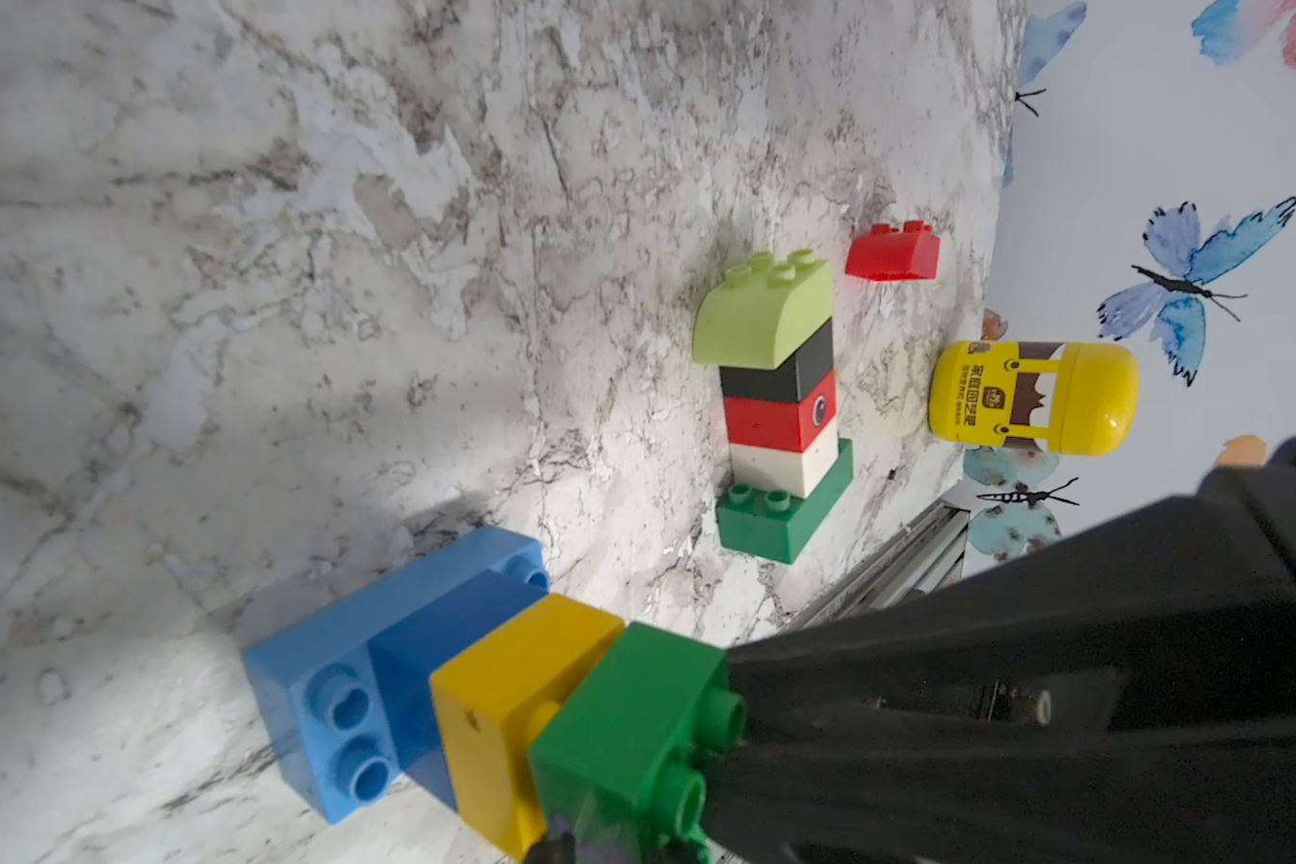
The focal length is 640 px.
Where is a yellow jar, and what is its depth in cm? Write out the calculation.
Position in the image: (1047, 390)
Endpoints: (1031, 439), (1037, 342)
Span in the image = sqrt((1037 - 1031)**2 + (439 - 342)**2) = 97 px
True span ~ 6.4 cm
Distance = focal length * true span / span in the image = 640 * 6.4 / 97 = 42.2 cm
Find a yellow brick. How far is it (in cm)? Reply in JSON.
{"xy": [506, 685], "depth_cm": 10.0}
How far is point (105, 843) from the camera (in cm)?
11.1
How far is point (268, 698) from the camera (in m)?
0.120
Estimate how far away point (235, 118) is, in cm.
10.7
